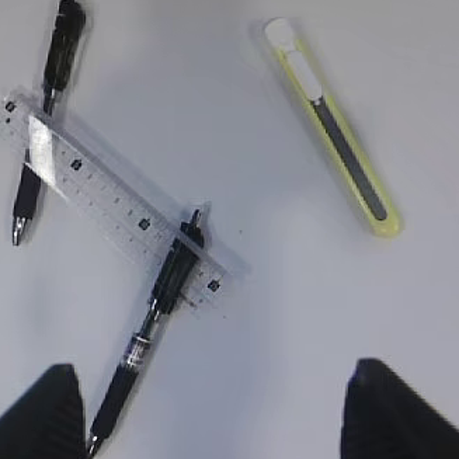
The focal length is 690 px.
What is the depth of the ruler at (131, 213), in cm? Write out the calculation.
Actual size ≈ 16.0 cm
Edge pixels: (5, 100), (222, 295)
Apparent size = √((222 − 5)² + (295 − 100)²) = 292 px
Distance from the camera = focal length × actual size / apparent size = 690 × 16.0 / 292 = 37.8 cm
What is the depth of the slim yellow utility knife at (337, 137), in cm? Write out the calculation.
Actual size ≈ 12.9 cm
Edge pixels: (272, 20), (392, 235)
Apparent size = √((392 − 272)² + (235 − 20)²) = 246 px
Distance from the camera = focal length × actual size / apparent size = 690 × 12.9 / 246 = 36.2 cm
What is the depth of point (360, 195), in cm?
35.6
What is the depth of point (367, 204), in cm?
35.5
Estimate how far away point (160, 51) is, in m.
0.380
